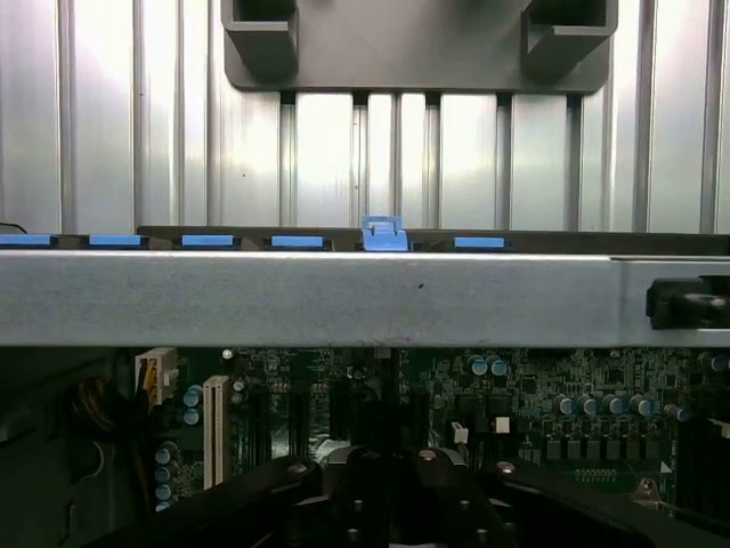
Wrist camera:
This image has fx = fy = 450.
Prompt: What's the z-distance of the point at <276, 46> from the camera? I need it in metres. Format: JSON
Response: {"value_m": 0.216}

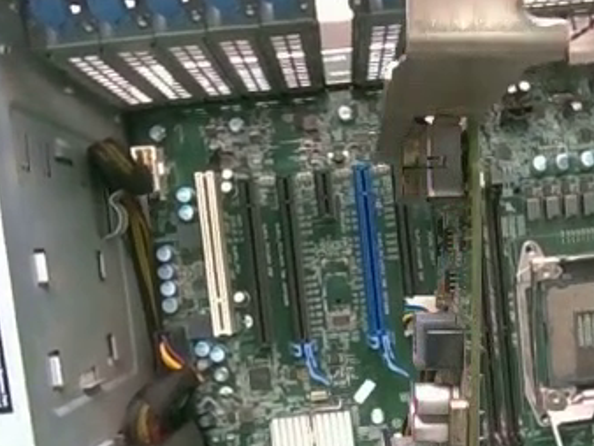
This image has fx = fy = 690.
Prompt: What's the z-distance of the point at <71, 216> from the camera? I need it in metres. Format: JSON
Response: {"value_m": 0.301}

